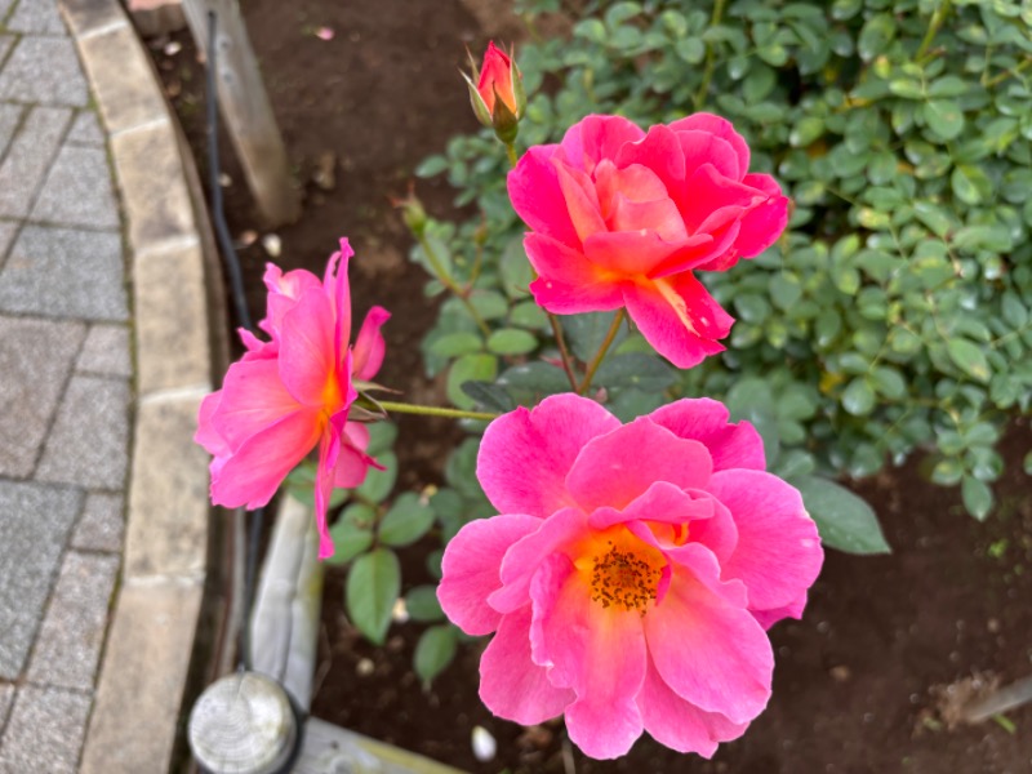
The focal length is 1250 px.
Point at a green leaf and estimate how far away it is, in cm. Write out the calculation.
Position in the image: (373, 592)
Edge pixels: (368, 637), (378, 548)
Size in the image = √((378 − 368)² + (637 − 548)²) = 90 px
Physical size ≈ 3.5 cm
Distance = focal length × physical size / size in the image = 1250 × 3.5 / 90 = 48.6 cm
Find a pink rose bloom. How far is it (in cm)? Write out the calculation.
Position in the image: (628, 573)
Edge pixels: (489, 426), (760, 710)
Size in the image = √((760 − 489)² + (710 − 426)²) = 393 px
Physical size ≈ 9.6 cm
Distance = focal length × physical size / size in the image = 1250 × 9.6 / 393 = 30.5 cm
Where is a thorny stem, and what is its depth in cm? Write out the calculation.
Position in the image: (432, 410)
Edge pixels: (376, 403), (497, 417)
Size in the image = √((497 − 376)² + (417 − 403)²) = 122 px
Physical size ≈ 3.3 cm
Distance = focal length × physical size / size in the image = 1250 × 3.3 / 122 = 33.8 cm
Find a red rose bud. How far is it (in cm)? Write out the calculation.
Position in the image: (497, 93)
Edge pixels: (488, 44), (507, 142)
Size in the image = √((507 − 488)² + (142 − 44)²) = 100 px
Physical size ≈ 2.8 cm
Distance = focal length × physical size / size in the image = 1250 × 2.8 / 100 = 35.0 cm
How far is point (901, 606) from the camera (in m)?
0.65
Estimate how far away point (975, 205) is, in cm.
50.8
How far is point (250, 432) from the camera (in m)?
0.32
